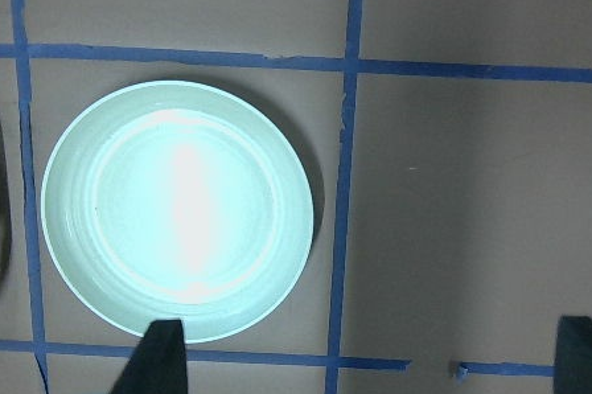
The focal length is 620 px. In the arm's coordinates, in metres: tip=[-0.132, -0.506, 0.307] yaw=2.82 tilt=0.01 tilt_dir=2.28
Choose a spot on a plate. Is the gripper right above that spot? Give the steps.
Plate: at (177, 213)
Spot straight below the gripper: (346, 149)
Gap right in the picture ≈ -0.128 m
Gap up in the picture ≈ -0.047 m
Picture right, in the arm's axes = (cos(yaw), sin(yaw)) = (cos(2.82), sin(2.82)) = (-0.949, 0.316)
Picture up, in the arm's axes = (-sin(yaw), cos(yaw)) = (-0.316, -0.949)
Move = gap right × picture right + gap up × picture up = -0.128 × (-0.949, 0.316) + (-0.047) × (-0.316, -0.949) = (0.136, 0.004) m
New position = tip + move = (-0.132, -0.506) + (0.136, 0.004) = (0.004, -0.502) m
Length of the move = √(0.136² + 0.004²) = 0.136 m
Lined up (within 0.02 m)? 0.136 ≥ 0.02, so no
